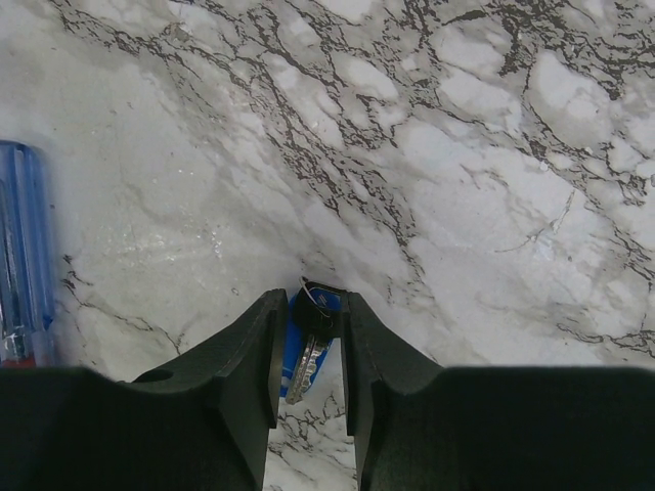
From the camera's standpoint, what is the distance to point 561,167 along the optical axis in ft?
0.494

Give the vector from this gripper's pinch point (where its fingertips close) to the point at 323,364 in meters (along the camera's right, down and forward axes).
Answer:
(0.004, 0.028, 0.015)

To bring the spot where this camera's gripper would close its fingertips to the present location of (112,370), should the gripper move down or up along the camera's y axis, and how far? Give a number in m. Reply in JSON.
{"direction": "down", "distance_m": 0.031}

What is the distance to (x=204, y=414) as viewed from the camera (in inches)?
2.45

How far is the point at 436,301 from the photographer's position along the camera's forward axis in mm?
160

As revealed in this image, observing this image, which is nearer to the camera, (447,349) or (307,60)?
(307,60)

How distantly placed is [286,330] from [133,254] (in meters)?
0.066

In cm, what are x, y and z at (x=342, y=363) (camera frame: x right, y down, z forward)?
(0.5, 4.5, 16.0)

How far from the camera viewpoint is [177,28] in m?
0.140

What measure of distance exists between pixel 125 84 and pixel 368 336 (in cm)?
12.4

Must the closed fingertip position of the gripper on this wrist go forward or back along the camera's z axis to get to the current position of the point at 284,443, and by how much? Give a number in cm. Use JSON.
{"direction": "forward", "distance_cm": 2.1}

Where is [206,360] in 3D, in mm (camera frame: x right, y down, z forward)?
(-26, 23, 83)

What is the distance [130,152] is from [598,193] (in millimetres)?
178

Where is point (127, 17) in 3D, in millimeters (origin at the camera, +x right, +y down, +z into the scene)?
(-71, -82, 139)

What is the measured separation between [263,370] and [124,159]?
0.096 metres

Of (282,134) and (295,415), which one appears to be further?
(295,415)

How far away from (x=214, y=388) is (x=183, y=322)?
3.94 inches

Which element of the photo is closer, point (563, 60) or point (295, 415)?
point (563, 60)

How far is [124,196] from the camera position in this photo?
150 mm

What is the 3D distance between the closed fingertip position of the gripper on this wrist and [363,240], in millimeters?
30

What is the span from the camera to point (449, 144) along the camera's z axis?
149 millimetres

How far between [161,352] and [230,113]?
9.8 cm

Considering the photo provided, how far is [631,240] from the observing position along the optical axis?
0.512ft

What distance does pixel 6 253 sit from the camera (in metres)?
0.138

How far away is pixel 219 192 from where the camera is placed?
0.151 meters
